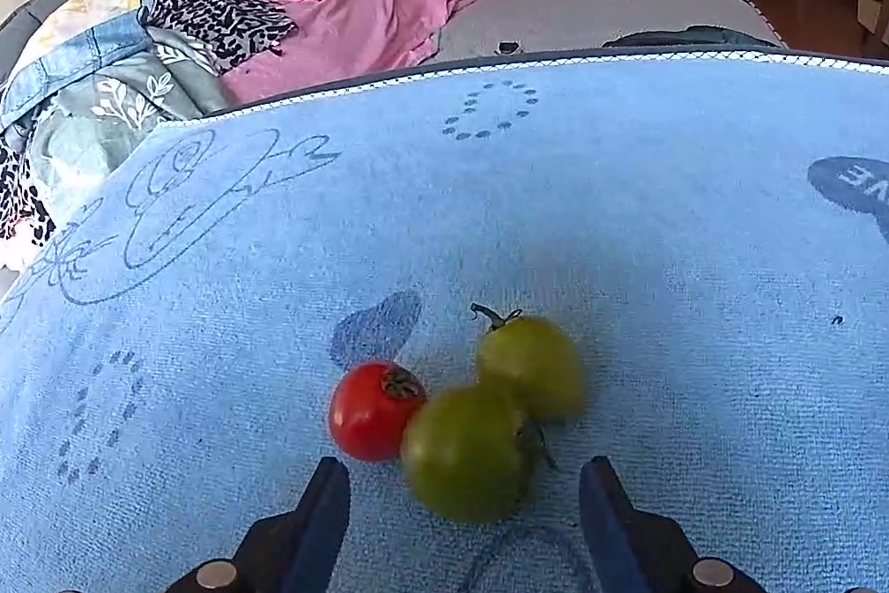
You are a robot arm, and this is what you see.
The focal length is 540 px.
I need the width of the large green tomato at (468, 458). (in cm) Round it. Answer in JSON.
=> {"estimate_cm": 3}
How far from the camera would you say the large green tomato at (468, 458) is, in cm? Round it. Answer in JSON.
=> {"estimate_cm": 12}
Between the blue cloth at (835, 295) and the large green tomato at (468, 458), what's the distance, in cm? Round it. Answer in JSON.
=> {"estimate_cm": 13}
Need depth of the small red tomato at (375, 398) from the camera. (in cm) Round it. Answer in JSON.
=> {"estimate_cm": 14}
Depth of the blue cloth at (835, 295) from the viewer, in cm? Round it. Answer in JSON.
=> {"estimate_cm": 15}
